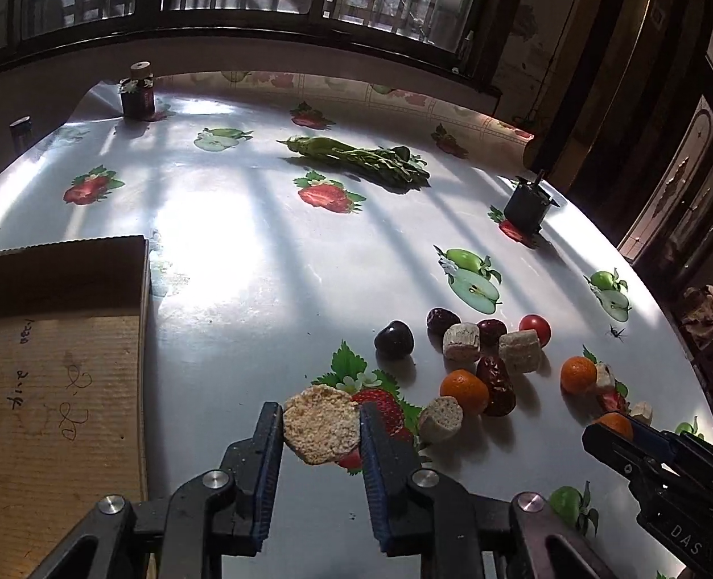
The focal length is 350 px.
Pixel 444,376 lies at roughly 0.24 metres from the camera.
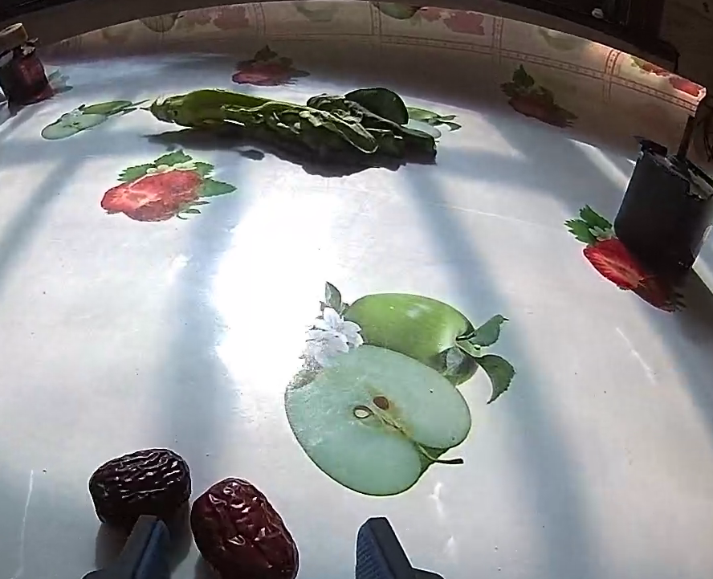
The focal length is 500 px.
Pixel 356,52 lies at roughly 0.47 metres from the camera.
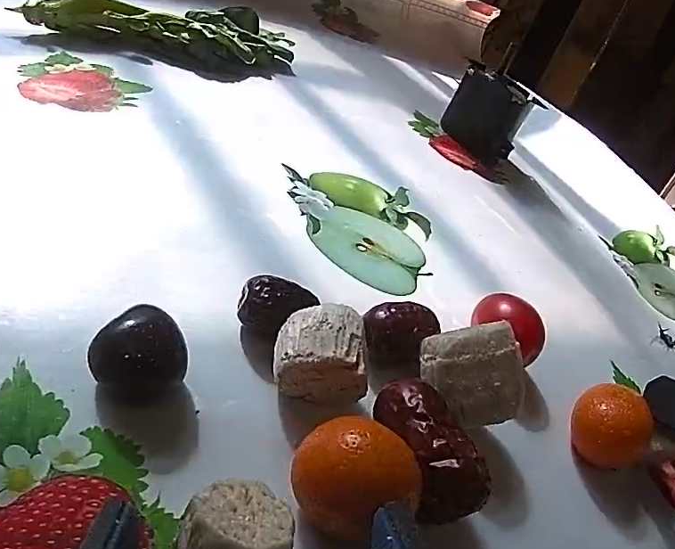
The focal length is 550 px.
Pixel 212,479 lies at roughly 0.13 metres from the camera.
